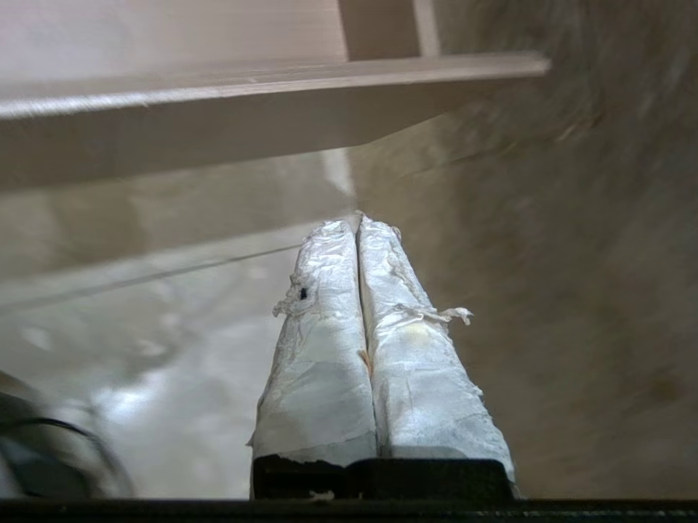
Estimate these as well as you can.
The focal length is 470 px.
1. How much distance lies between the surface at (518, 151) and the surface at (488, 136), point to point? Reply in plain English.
In the real scene, the surface at (518, 151) and the surface at (488, 136) are separated by 0.040 m, point to point.
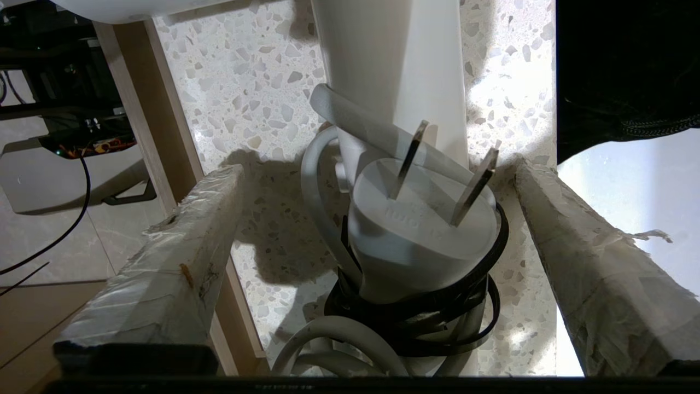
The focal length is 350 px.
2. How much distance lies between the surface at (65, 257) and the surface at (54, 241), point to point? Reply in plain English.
In the real scene, the surface at (65, 257) and the surface at (54, 241) are separated by 0.053 m, point to point.
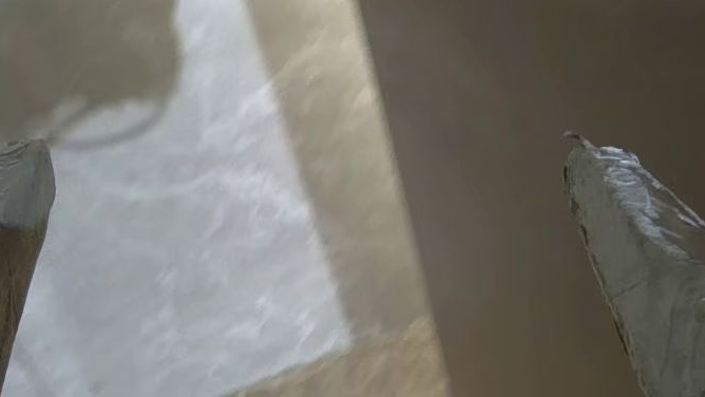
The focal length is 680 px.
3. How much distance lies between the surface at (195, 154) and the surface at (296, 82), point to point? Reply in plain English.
In the real scene, the surface at (195, 154) and the surface at (296, 82) are separated by 0.105 m, point to point.
